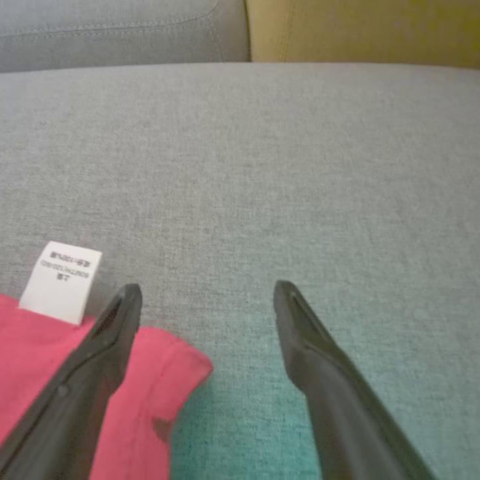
Measured across, the white care label at [61, 281] comes to 0.027 m.
